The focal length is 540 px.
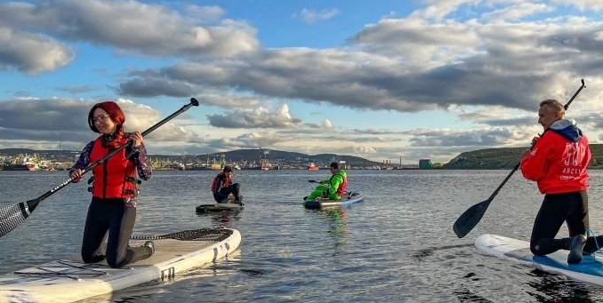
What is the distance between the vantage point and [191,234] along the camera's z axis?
13513 mm

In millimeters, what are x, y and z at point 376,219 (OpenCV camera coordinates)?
(3101, 2828, 22039)

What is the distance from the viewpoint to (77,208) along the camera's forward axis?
29.3m

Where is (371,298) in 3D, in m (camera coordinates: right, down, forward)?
(1.11, 2.34, 8.49)

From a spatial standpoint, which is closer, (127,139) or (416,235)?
(127,139)

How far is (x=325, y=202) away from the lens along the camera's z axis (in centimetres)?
2703

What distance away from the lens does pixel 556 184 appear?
29.3ft

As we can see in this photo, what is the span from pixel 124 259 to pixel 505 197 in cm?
3436

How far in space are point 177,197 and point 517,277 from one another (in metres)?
34.4

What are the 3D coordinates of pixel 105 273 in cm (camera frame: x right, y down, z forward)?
(-314, 196, 870)

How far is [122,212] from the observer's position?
27.7 feet

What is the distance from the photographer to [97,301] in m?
8.09

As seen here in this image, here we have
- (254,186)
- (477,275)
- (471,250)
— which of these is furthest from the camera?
(254,186)

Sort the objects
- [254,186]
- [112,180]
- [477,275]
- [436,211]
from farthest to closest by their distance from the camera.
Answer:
[254,186] > [436,211] > [477,275] > [112,180]

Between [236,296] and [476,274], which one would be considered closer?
[236,296]

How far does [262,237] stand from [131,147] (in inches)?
336

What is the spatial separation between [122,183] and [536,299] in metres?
6.71

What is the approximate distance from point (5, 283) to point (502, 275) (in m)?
8.37

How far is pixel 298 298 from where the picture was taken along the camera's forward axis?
336 inches

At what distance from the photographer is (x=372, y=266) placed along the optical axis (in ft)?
37.4

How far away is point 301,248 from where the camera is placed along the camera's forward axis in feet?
46.1

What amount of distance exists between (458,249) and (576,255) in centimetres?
462

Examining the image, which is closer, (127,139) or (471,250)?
(127,139)
